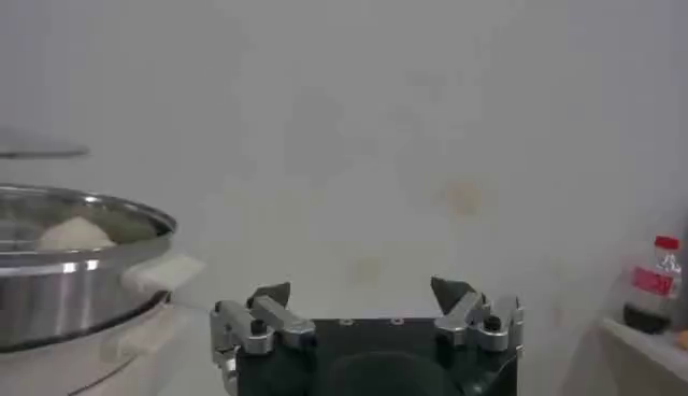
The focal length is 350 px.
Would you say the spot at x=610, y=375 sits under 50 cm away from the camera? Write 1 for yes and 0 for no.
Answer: 0
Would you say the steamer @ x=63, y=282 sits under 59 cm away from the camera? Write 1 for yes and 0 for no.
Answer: 1
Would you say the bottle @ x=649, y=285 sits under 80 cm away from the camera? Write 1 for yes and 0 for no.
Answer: 1
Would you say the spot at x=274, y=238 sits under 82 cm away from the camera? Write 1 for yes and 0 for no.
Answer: 1
